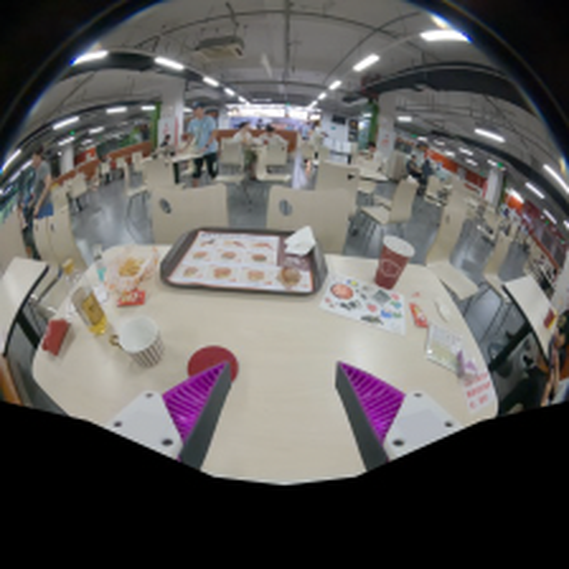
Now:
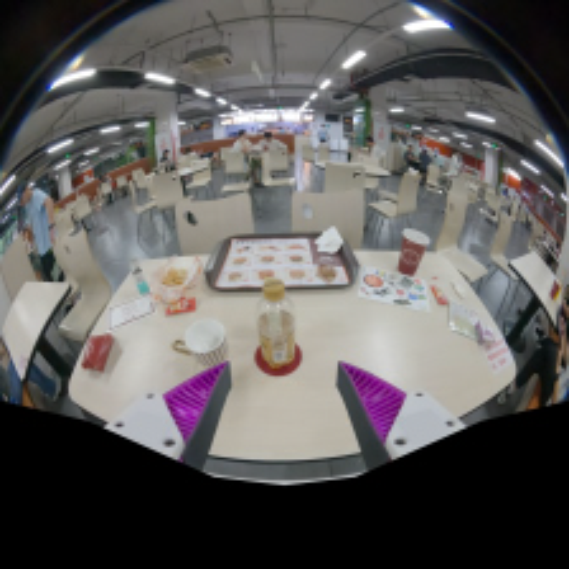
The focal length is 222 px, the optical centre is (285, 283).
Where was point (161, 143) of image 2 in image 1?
[164, 128]
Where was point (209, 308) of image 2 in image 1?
[157, 304]
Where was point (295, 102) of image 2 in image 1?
[304, 101]
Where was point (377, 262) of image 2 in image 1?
[351, 271]
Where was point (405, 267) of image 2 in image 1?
[382, 280]
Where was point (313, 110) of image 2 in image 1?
[321, 110]
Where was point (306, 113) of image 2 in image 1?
[313, 112]
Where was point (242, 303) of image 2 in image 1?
[190, 302]
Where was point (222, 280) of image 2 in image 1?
[176, 274]
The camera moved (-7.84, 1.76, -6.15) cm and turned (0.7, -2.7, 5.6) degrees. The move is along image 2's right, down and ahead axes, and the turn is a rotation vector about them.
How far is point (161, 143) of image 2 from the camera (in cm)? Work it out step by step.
Same point in image 1: (164, 128)
Lens distortion: too large to triangulate
Estimated depth ≈ 475.0 cm
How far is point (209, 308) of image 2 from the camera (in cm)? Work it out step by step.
Same point in image 1: (157, 304)
Lens distortion: too large to triangulate
Estimated depth ≈ 51.4 cm
